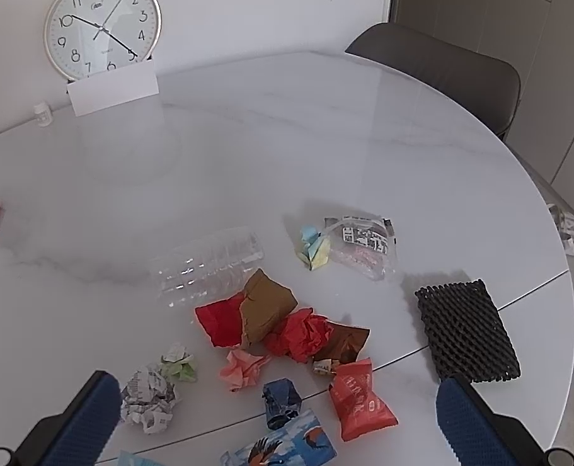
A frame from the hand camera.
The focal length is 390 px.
(1) How much farther off is the grey chair at pixel <442, 72> than the small dark blue wrapper at pixel <281, 400>? [mm] Digits only.
Solution: 538
(2) What's the range from the camera to the pink paper ball at pixel <244, 368>? [mm] Digits only.
Solution: 359
(3) Compute the depth of the clock at pixel <102, 25> in camera coordinates. [mm] Digits only.
Solution: 670
(4) Depth reading at the blue packet at pixel <280, 456>? [mm] Digits only.
Solution: 291
(5) Is pixel <484, 380> or is pixel <139, 271> the farther one from the camera?
Solution: pixel <139, 271>
(6) Estimate the camera's range to pixel <61, 205>. [mm] Digits only.
Solution: 543
(7) hey which is further back, pixel <226, 133> or pixel <196, 275>
Solution: pixel <226, 133>
(8) Give me the direct distance from the grey chair at pixel <442, 72> to the blue packet at pixel <280, 456>. [mm] Digits only.
Solution: 916
